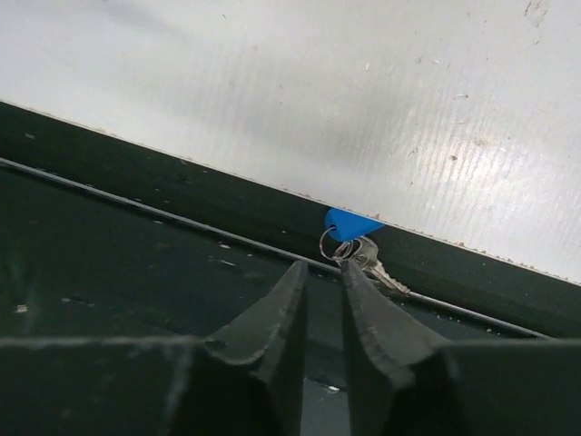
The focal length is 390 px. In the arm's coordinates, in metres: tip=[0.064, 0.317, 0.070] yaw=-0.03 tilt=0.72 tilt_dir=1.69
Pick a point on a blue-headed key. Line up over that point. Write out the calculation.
Blue-headed key: at (349, 223)
Going straight down, the gripper lands at: (340, 234)
Error right in the picture: about 0.005 m
Error up in the picture: about 0.006 m
Picture right, in the arm's axes = (cos(yaw), sin(yaw)) = (cos(-0.03), sin(-0.03)) = (1.000, -0.030)
Picture up, in the arm's axes = (-sin(yaw), cos(yaw)) = (0.030, 1.000)
Move = error right * picture right + error up * picture up = 0.005 * (1.000, -0.030) + 0.006 * (0.030, 1.000) = (0.005, 0.006) m
Goal = tip + move = (0.064, 0.317) + (0.005, 0.006) = (0.069, 0.323) m
Length of the move = sqrt(0.005^2 + 0.006^2) = 0.008 m
Lined up to begin with (within 0.02 m)? 0.008 < 0.02, so yes
